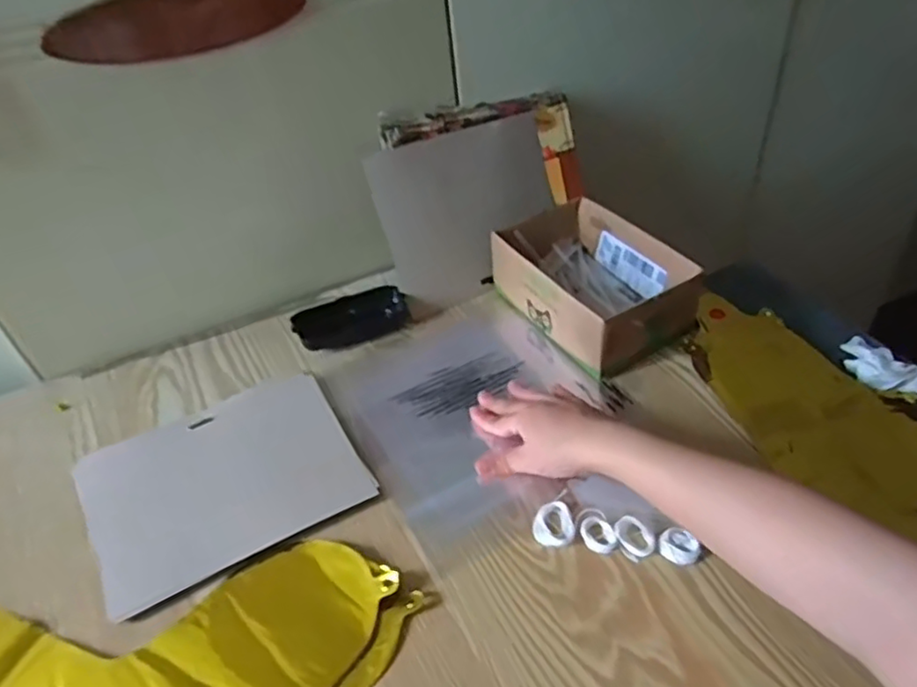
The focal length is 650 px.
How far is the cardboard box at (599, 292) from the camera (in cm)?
65.3
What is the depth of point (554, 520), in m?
0.482
